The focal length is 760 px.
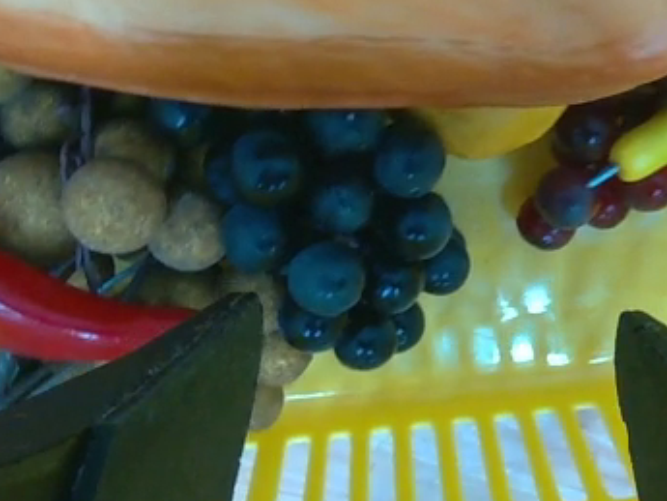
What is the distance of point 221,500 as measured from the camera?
132 millimetres

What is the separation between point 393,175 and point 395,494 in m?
0.108

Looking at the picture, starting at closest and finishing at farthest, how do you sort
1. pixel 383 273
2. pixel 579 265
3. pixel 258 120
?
pixel 258 120, pixel 383 273, pixel 579 265

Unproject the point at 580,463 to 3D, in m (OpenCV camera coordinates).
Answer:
(0.078, 0.067, 0.232)

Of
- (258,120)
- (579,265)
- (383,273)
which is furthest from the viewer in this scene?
(579,265)

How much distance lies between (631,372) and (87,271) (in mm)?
124

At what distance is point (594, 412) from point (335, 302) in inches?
4.63

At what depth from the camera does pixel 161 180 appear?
0.598 ft

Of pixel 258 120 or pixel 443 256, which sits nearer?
pixel 258 120

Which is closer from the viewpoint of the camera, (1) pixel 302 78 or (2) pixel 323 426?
(1) pixel 302 78

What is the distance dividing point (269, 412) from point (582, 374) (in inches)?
4.35

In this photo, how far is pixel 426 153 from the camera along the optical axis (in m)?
0.177

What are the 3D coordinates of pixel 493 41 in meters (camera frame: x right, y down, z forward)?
(0.026, -0.034, 0.121)

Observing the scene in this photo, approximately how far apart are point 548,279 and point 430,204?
0.274ft

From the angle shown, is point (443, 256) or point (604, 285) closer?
point (443, 256)

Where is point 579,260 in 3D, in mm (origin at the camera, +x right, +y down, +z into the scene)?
(83, 3, 248)

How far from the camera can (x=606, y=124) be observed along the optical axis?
7.79 inches

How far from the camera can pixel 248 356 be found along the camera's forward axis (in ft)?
0.484

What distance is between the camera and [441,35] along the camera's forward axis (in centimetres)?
12.3

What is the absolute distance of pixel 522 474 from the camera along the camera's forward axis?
232 millimetres

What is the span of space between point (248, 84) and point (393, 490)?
0.148 m

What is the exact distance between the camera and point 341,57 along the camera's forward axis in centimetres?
12.7

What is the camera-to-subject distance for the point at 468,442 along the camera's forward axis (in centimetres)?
24.8
